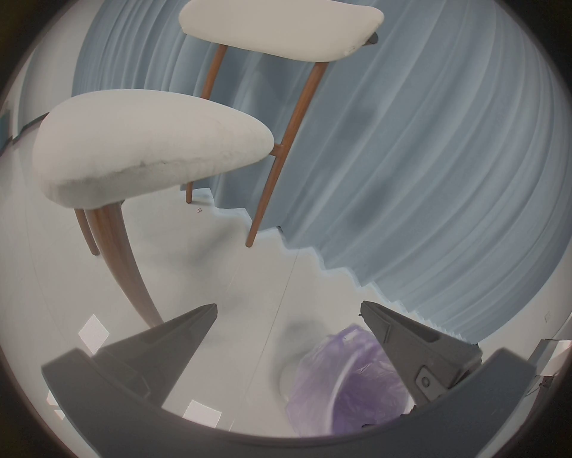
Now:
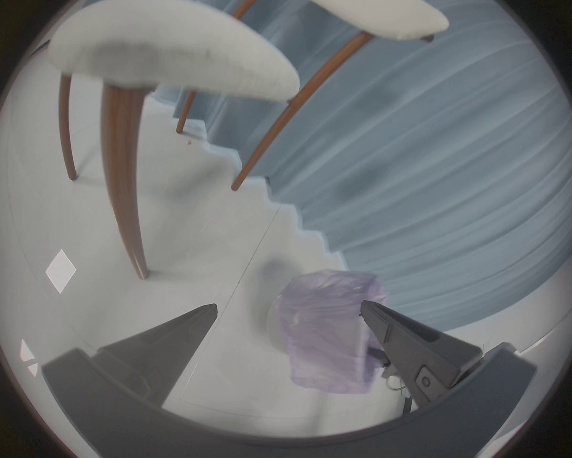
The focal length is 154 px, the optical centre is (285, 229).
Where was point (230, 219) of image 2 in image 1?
[250, 275]
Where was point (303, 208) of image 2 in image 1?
[321, 248]
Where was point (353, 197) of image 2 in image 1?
[366, 223]
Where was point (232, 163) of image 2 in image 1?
[242, 221]
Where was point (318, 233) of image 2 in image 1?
[344, 269]
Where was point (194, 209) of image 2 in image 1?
[213, 272]
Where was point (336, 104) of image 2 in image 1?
[321, 140]
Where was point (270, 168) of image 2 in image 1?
[279, 217]
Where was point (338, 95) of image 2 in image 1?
[320, 131]
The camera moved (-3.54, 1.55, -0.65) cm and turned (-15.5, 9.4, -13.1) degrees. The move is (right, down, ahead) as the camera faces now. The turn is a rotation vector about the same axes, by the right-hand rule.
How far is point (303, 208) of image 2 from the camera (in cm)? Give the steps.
Match in image 1: (321, 248)
Lens distortion: small
Without the rotation = (321, 248) rotated by (15.5, -9.4, 13.1) degrees = (295, 211)
Shift in x = 295 - 303 = -8 px, too small to triangulate
Estimated depth ~ 73.6 cm
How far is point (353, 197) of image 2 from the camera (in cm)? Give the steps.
Match in image 1: (366, 223)
Lens distortion: too large to triangulate
Estimated depth ~ 54.7 cm
